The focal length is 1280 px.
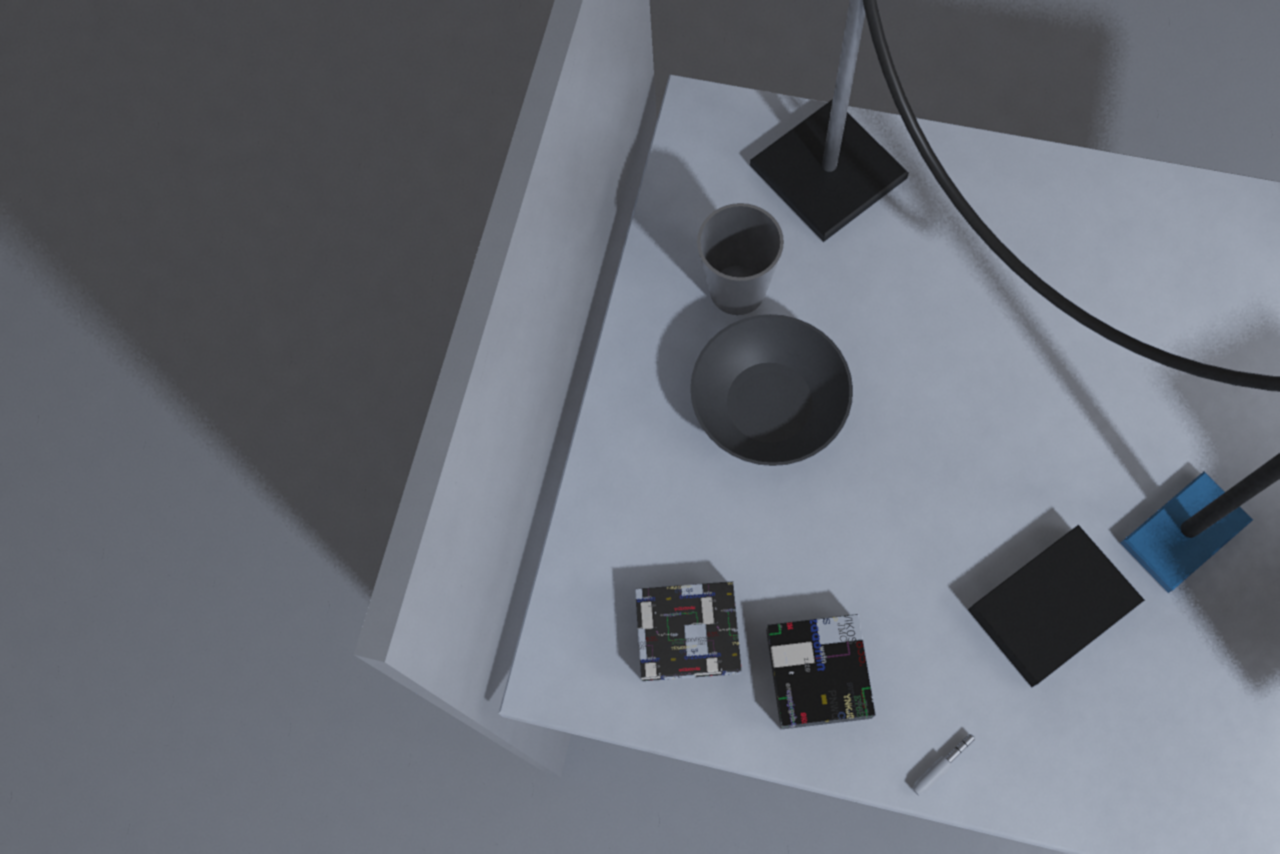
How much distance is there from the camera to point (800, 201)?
1.200 metres

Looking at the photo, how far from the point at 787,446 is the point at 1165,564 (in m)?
0.330

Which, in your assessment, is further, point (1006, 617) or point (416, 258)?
point (416, 258)

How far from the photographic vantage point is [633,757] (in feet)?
5.687

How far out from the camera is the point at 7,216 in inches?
80.90

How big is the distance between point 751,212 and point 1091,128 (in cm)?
112.5

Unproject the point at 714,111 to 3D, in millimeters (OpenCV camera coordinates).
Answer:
(73, -309, 1254)

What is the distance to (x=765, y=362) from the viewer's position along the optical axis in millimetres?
1160

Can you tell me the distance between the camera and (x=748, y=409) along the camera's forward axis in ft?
3.762

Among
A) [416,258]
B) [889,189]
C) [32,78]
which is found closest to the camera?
[889,189]

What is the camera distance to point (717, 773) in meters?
1.722

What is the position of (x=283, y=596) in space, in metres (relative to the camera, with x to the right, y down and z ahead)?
(-0.509, 0.242, 1.829)

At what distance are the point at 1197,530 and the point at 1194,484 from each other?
53 mm

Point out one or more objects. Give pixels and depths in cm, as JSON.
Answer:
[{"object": "cup", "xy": [739, 254], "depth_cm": 117.7}]

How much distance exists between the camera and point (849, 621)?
105.6 centimetres

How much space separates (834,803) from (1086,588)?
0.747 m

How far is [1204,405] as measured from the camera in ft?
3.715

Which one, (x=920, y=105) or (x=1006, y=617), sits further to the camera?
(x=920, y=105)
